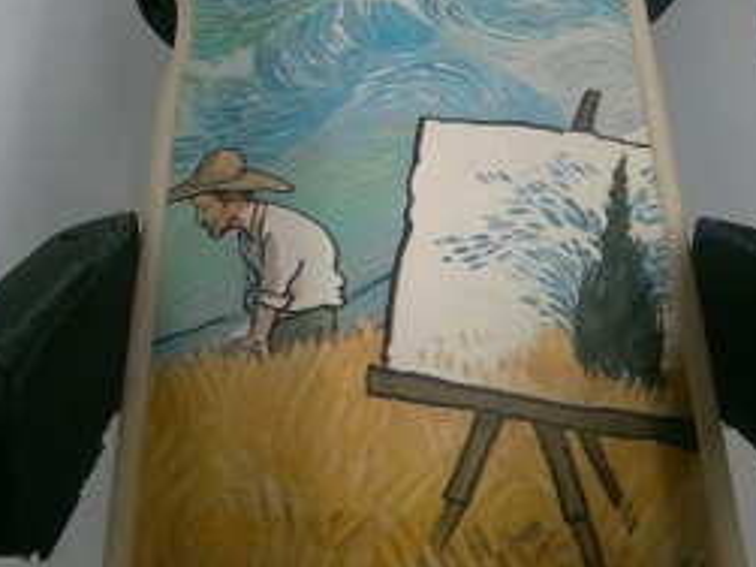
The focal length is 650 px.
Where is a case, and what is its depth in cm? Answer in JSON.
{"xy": [396, 221], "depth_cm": 8.0}
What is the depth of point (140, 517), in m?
0.072
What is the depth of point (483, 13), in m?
0.090
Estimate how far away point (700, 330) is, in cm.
7.8
